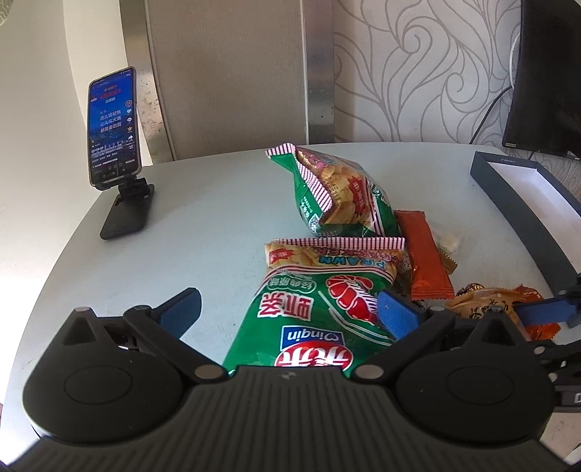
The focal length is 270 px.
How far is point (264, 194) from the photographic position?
1.115ft

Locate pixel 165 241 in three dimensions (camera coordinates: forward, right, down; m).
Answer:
(0.280, -0.139, 0.016)

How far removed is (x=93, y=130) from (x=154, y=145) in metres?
0.22

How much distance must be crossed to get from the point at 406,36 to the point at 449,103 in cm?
19.7

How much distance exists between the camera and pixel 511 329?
67 mm

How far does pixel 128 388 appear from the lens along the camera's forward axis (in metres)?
0.05

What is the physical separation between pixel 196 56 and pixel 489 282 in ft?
1.82

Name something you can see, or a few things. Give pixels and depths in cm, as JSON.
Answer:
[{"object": "pale round table", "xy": [218, 218], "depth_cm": 30.7}, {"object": "stand", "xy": [128, 213], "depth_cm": 31.5}]

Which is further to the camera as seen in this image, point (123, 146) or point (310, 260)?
point (123, 146)

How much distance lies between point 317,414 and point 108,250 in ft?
1.05

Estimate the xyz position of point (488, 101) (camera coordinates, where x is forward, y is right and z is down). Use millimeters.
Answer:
(505, 517, -325)

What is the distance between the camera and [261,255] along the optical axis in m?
0.26

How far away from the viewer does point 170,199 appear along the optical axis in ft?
1.14

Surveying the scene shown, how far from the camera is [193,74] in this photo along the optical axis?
0.43m

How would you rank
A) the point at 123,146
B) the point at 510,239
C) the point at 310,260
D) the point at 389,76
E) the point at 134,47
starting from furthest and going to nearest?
the point at 389,76 > the point at 134,47 > the point at 123,146 > the point at 510,239 > the point at 310,260

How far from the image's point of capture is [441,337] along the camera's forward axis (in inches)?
2.96

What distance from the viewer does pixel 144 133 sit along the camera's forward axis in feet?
1.57
